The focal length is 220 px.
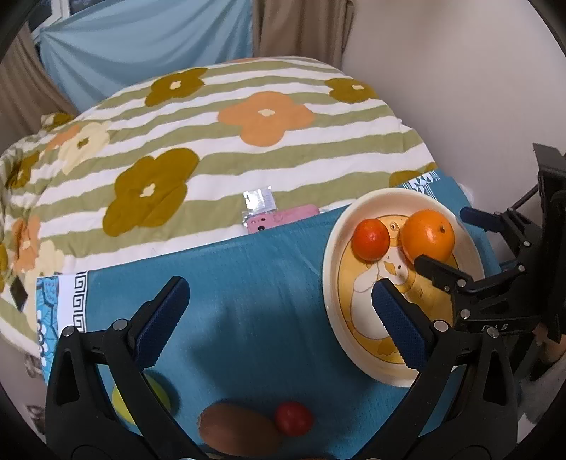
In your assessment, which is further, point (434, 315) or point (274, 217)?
point (274, 217)

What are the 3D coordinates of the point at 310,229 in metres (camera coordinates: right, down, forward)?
(0.030, 0.013, 0.224)

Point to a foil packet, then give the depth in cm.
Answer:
[260,200], 45.7 cm

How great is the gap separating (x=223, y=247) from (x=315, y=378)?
15.0 cm

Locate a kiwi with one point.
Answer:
[237, 430]

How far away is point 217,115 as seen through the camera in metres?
0.60

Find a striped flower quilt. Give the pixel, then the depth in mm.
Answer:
[212,141], 537 mm

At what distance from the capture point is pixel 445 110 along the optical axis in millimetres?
574

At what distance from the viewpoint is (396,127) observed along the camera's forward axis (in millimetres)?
586

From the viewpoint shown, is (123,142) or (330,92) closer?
(123,142)

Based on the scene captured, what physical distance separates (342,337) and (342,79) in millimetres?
963

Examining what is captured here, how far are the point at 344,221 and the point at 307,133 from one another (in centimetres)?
46.2

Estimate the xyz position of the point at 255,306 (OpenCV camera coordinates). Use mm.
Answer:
(-23, 79, 179)

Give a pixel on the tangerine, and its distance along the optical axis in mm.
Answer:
(371, 239), 176 mm

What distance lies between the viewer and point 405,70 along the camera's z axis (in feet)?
2.19

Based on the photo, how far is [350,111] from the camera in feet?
2.10

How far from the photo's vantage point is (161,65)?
88.6cm

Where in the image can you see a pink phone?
[279,220]

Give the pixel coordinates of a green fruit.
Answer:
[119,401]

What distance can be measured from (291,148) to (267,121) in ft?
0.42

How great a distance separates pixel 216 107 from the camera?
620 millimetres

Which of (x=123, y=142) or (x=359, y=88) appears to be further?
(x=359, y=88)

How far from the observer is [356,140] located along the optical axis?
1.860ft
